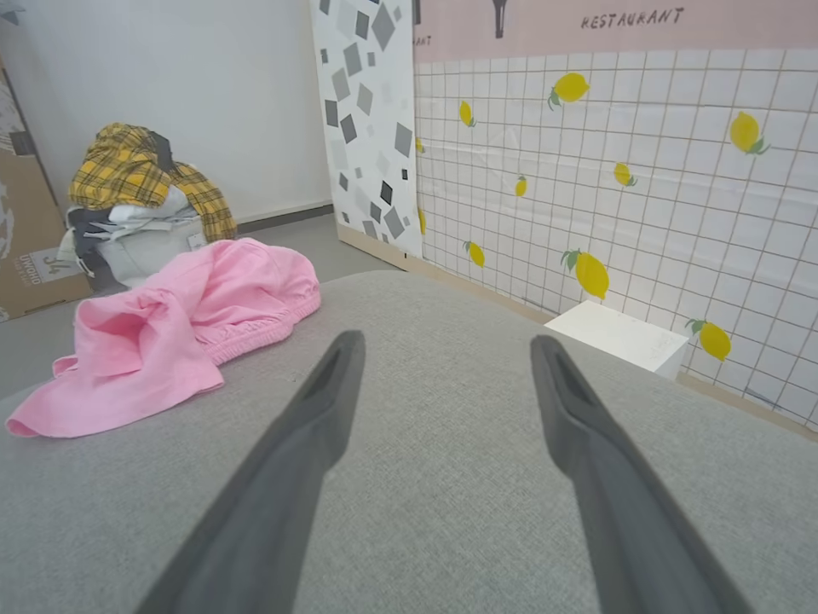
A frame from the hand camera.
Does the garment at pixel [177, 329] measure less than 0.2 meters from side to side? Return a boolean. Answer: true
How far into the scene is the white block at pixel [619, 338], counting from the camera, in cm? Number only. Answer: 78.0
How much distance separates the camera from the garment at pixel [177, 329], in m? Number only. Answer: 0.321
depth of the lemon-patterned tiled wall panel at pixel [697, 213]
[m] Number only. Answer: 0.690
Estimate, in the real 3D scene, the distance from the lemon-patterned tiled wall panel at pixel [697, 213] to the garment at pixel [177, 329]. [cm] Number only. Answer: 75.2
